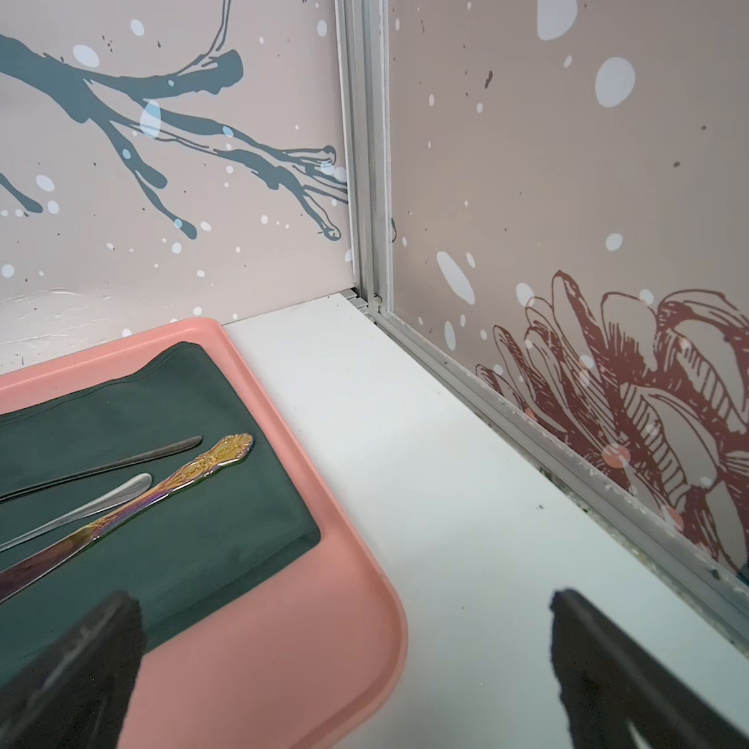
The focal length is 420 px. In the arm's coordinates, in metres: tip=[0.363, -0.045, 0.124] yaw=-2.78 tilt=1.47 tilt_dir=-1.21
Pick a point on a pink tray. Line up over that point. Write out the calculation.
Pink tray: pixel (256, 648)
Where the gripper would land: below the image
Gap right in the image ~ -0.046 m
Gap up in the image ~ 0.051 m
Image right, in the arm's axes = (cos(yaw), sin(yaw)) = (cos(-2.78), sin(-2.78)) = (-0.935, -0.354)
Image up, in the arm's axes = (-sin(yaw), cos(yaw)) = (0.354, -0.935)
Move = gap right * image right + gap up * image up = -0.046 * (-0.935, -0.354) + 0.051 * (0.354, -0.935) = (0.061, -0.031) m
Goal = tip + move = (0.363, -0.045) + (0.061, -0.031) = (0.424, -0.076) m
Distance to move = sqrt(0.061**2 + (-0.031)**2) = 0.068 m
Lined up before the move (within 0.02 m)? 0.068 >= 0.02, so no
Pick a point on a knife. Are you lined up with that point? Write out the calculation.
Knife: pixel (30, 571)
Where the gripper would land: below the image
Gap right in the image ~ -0.180 m
Gap up in the image ~ 0.089 m
Image right, in the arm's axes = (cos(yaw), sin(yaw)) = (cos(-2.78), sin(-2.78)) = (-0.935, -0.354)
Image up, in the arm's axes = (-sin(yaw), cos(yaw)) = (0.354, -0.935)
Move = gap right * image right + gap up * image up = -0.180 * (-0.935, -0.354) + 0.089 * (0.354, -0.935) = (0.200, -0.019) m
Goal = tip + move = (0.363, -0.045) + (0.200, -0.019) = (0.563, -0.064) m
Distance to move = sqrt(0.200**2 + (-0.019)**2) = 0.201 m
Lined up (within 0.02 m)? 0.201 >= 0.02, so no
